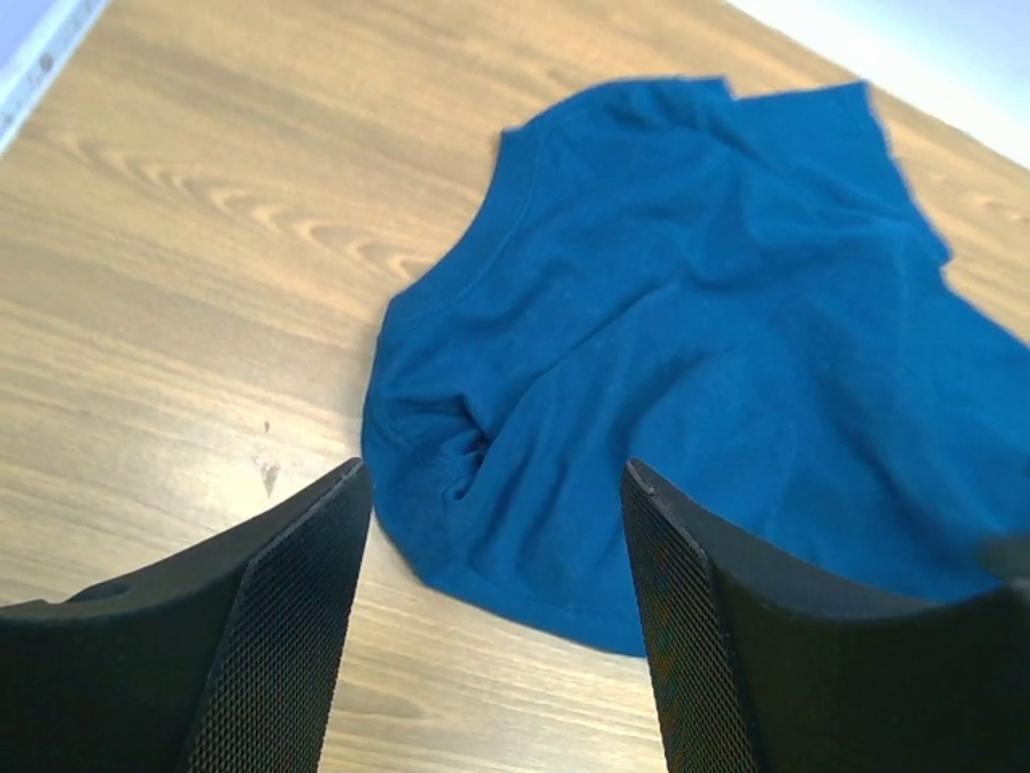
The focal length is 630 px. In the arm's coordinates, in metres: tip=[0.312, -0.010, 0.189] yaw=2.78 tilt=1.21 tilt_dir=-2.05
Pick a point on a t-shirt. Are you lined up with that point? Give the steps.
T-shirt: at (692, 322)
Spot straight below the gripper: (402, 538)
Gap right in the picture ≈ 0.168 m
Gap up in the picture ≈ 0.132 m
Picture right, in the arm's axes = (cos(yaw), sin(yaw)) = (cos(2.78), sin(2.78)) = (-0.935, 0.354)
Picture up, in the arm's axes = (-sin(yaw), cos(yaw)) = (-0.354, -0.935)
Move = gap right × picture right + gap up × picture up = 0.168 × (-0.935, 0.354) + 0.132 × (-0.354, -0.935) = (-0.204, -0.064) m
New position = tip + move = (0.312, -0.010) + (-0.204, -0.064) = (0.108, -0.074) m
Distance to move = √((-0.204)² + (-0.064)²) = 0.214 m
Lined up (within 0.02 m)? 0.214 ≥ 0.02, so no
